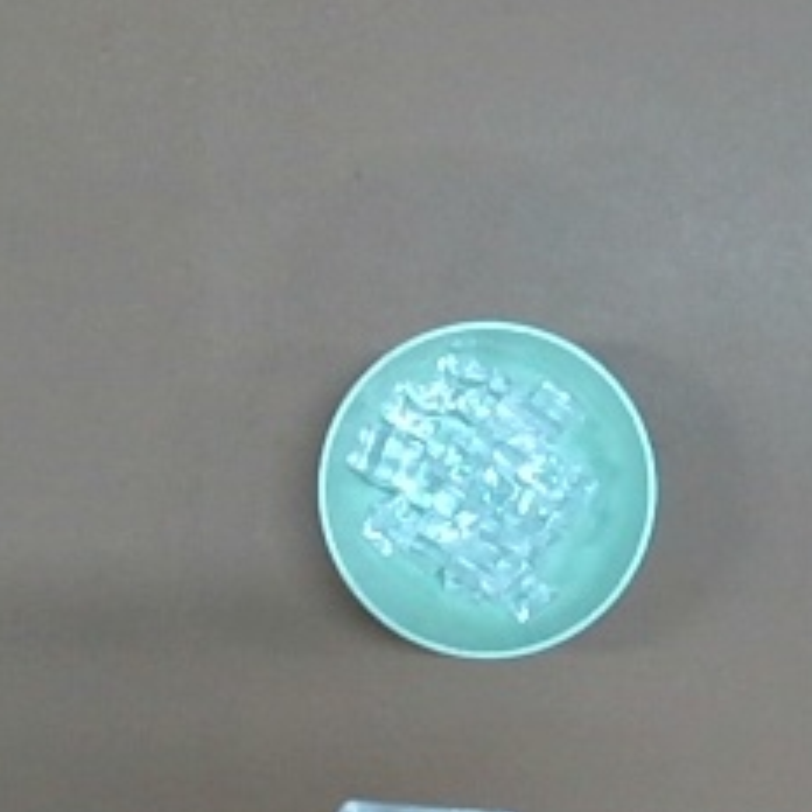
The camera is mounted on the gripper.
Do you think the green bowl at <600, 554> is too wide for the gripper fingers if they open to 0.3 m?
Answer: no
Which horizontal direction must the green bowl at <600, 554> itself travel to be centred in the picture?
Answer: left
